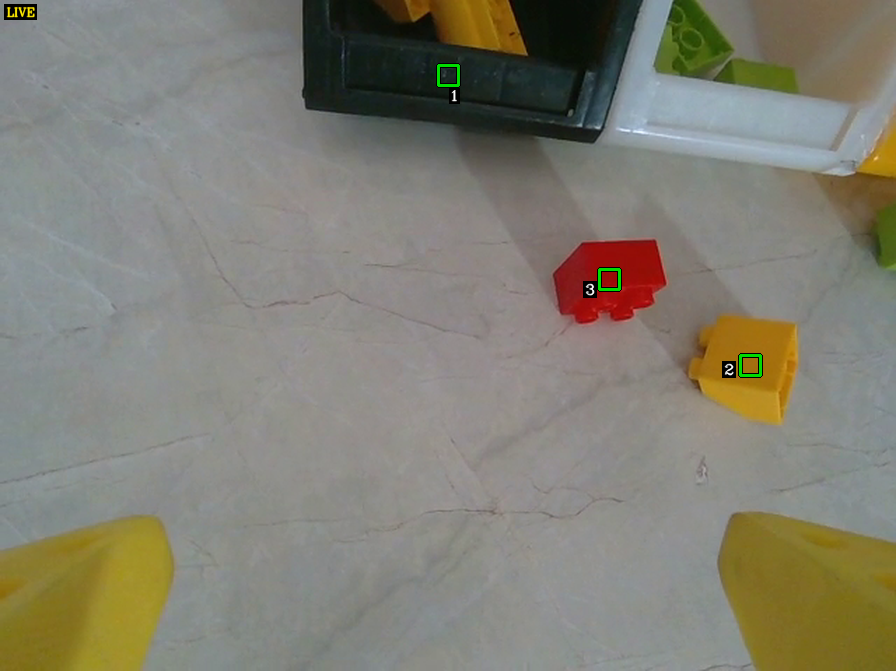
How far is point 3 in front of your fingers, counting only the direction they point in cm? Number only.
12.5
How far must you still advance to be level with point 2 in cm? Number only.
11.8
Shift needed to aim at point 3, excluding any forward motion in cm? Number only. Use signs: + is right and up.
[6.3, 0.2]
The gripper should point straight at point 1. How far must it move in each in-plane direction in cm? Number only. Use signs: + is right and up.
[0.3, 7.0]
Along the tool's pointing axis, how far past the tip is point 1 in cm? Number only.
16.5
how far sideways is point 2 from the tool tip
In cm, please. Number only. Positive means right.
12.0
